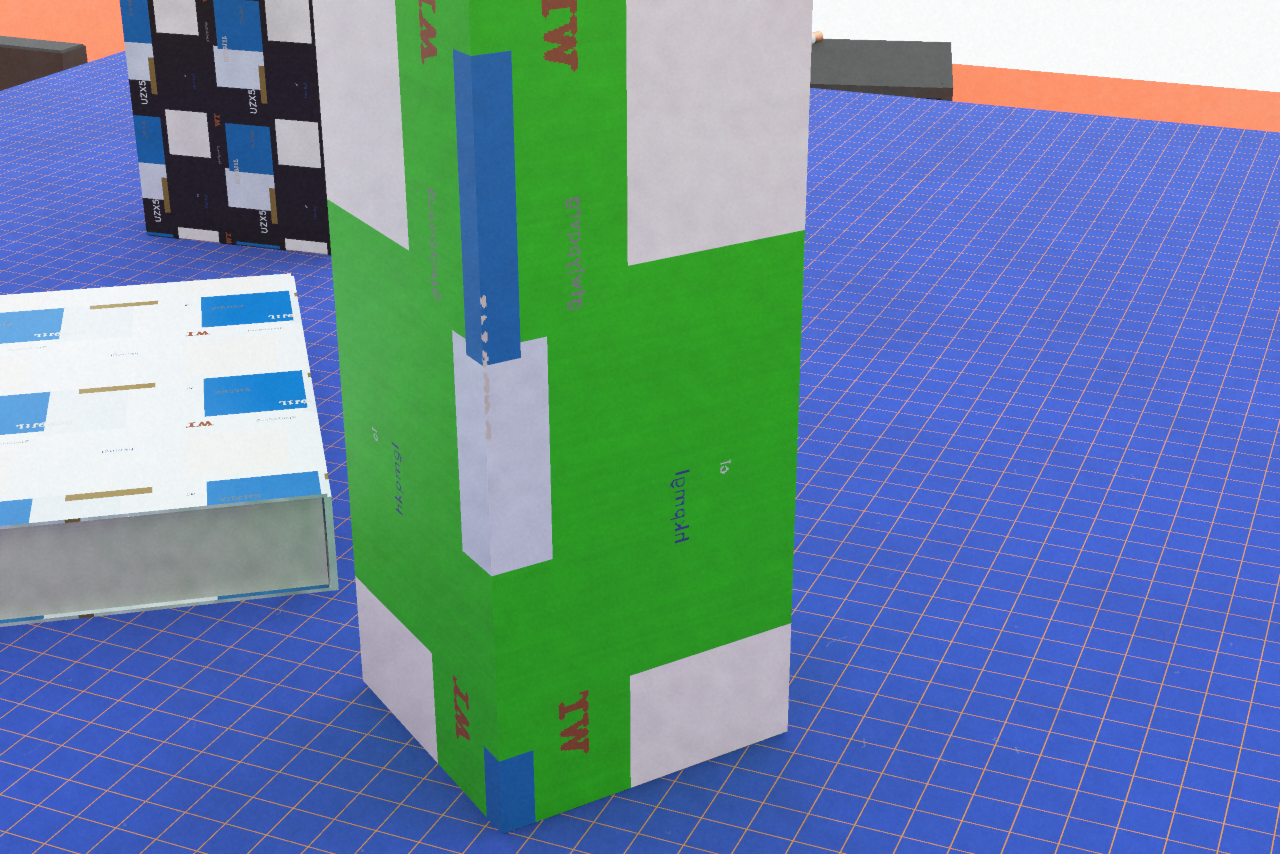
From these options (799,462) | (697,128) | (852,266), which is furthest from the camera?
(852,266)

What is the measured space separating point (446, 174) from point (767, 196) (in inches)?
2.69

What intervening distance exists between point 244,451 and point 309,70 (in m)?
0.262

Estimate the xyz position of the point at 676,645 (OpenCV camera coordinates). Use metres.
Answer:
(0.008, 0.048, 0.408)

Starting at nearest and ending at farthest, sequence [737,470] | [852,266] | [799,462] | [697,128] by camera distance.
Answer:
[697,128] → [737,470] → [799,462] → [852,266]

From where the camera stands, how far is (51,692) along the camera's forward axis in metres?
0.454

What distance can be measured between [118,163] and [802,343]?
0.392 m

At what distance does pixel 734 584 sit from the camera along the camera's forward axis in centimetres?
41.1

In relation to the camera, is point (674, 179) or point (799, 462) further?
point (799, 462)

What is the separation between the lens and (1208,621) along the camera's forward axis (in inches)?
19.08

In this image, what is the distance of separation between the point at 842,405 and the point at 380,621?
22.7 centimetres

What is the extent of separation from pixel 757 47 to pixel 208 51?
431mm

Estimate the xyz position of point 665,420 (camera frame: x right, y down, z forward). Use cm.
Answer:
(0.5, -0.1, 38.4)

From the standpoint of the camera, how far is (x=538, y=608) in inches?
15.10

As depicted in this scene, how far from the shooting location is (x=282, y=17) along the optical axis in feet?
2.375

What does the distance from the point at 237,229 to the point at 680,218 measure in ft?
1.442

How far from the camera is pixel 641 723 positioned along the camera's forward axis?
0.410 metres

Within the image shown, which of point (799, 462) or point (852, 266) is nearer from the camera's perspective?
point (799, 462)

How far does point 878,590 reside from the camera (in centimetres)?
50.0

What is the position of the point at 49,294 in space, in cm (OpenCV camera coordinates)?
(-20.2, -4.5, 63.2)

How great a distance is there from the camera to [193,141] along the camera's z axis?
0.759 metres

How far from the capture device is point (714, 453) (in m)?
0.394
